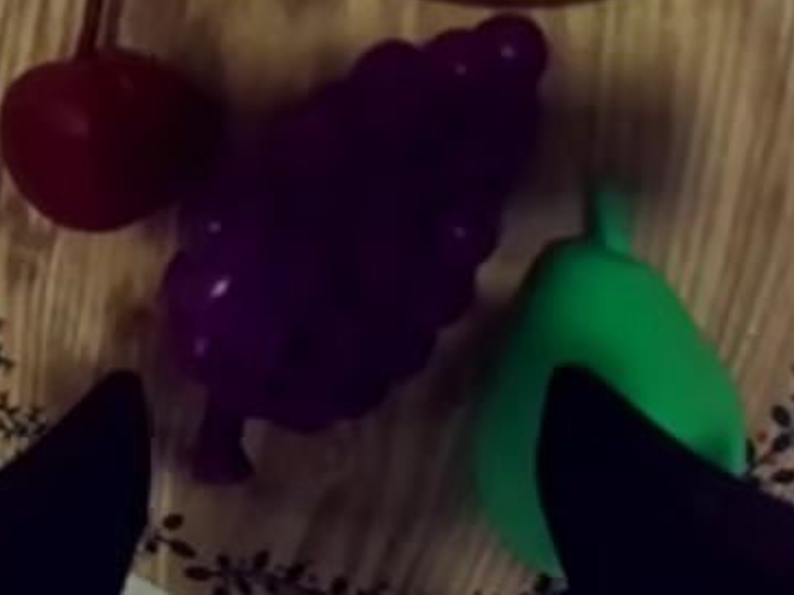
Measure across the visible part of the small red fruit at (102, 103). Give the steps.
True size ≈ 4.8 cm
Edge pixels: (48, 62), (190, 169)
Size in pixels = √((190 − 48)² + (169 − 62)²) = 178 px
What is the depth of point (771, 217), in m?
0.21
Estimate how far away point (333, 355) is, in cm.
20.3
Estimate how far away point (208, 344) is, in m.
0.20
